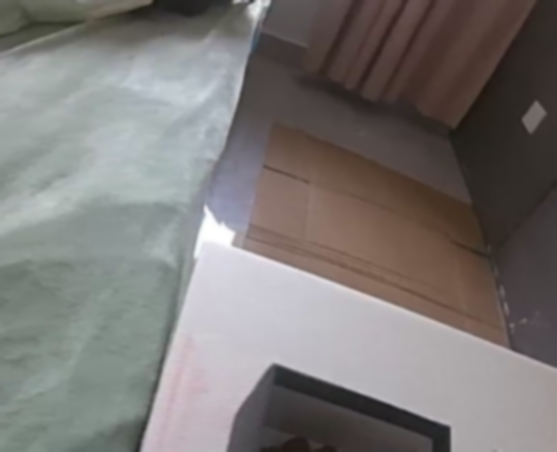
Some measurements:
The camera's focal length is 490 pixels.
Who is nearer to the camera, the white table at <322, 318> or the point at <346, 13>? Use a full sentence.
Looking at the white table at <322, 318> and the point at <346, 13>, what sits nearer the lens is the white table at <322, 318>.
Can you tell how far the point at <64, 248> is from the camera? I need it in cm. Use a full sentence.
Relative to the camera, the point at <64, 248> sits at a depth of 29.1 cm.
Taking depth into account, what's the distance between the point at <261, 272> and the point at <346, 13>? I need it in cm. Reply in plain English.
Straight-line distance, the point at <261, 272> to the point at <346, 13>: 139.2 cm.
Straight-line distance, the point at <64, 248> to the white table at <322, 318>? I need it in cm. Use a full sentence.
The straight-line distance between the point at <64, 248> and the white table at <322, 318> is 17.7 cm.
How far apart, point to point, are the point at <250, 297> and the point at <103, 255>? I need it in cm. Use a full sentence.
Taking depth into account, the point at <250, 297> and the point at <103, 255> are 10.0 cm apart.
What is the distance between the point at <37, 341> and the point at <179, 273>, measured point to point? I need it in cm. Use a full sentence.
distance from the point at <37, 341> to the point at <179, 273> is roughly 11.0 cm
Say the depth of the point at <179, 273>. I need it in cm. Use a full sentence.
The image puts the point at <179, 273> at a depth of 32.4 cm.
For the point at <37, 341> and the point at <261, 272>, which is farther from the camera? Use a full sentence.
Of the two, the point at <37, 341> and the point at <261, 272>, the farther is the point at <261, 272>.
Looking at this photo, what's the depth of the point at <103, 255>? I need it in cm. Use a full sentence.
From the lens, the point at <103, 255> is about 30.0 cm away.
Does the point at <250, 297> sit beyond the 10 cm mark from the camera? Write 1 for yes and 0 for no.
1
